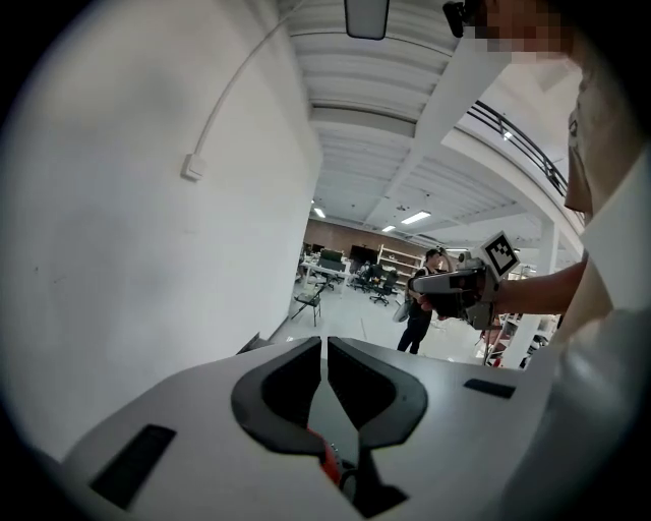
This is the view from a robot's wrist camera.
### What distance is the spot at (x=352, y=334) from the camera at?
2.67 meters.

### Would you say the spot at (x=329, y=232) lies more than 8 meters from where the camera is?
No.

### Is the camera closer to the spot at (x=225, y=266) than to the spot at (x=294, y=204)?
Yes.

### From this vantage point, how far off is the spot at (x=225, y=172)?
0.66 meters.

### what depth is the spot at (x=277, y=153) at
1.06 meters.

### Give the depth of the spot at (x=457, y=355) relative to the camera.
2.36 meters.

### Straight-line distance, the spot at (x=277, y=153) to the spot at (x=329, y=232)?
4.63 meters.

